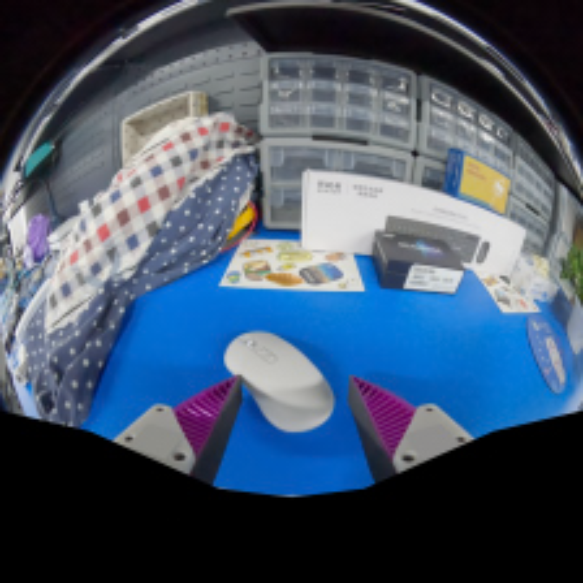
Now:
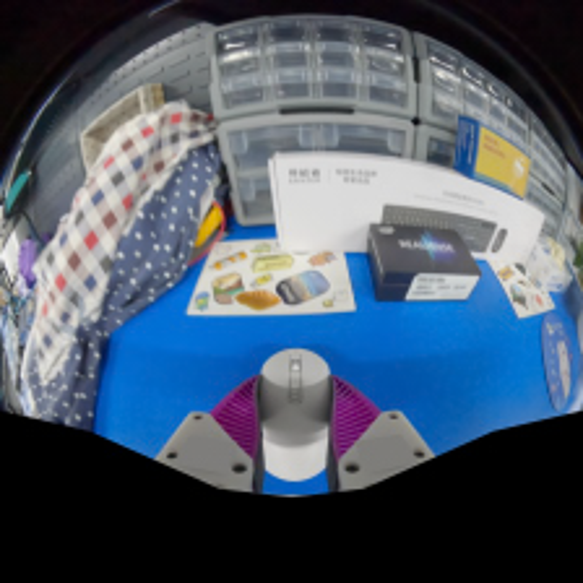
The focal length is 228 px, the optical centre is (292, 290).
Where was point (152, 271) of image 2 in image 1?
[192, 246]
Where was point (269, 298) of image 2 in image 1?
[294, 278]
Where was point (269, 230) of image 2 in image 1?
[291, 233]
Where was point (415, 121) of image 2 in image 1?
[414, 153]
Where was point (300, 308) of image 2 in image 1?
[320, 287]
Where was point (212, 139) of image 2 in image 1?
[253, 150]
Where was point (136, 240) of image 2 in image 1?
[184, 216]
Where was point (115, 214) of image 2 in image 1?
[170, 190]
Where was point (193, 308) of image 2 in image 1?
[226, 281]
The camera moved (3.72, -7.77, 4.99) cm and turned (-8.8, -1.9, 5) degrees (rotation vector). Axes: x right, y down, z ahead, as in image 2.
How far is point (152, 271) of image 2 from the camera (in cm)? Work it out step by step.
Match in image 1: (192, 246)
Lens distortion: too large to triangulate
Estimated depth ≈ 26.0 cm
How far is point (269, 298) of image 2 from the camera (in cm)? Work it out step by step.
Match in image 1: (294, 278)
Lens distortion: small
Corrected for the turn = (294, 278) rotated by (8.8, 1.9, -5) degrees = (299, 242)
Disparity in y = 242 - 298 = -56 px
Pixels from centre = 242 - 290 = -48 px
Depth = (focal length · move down - pixels from centre · move ahead) / disparity = (228 · (-7.77) - (-48) · 4.99) / (-56) = (-1771.56 - (-239.52)) / (-56) = -1532.04 / (-56) = 27.4 cm
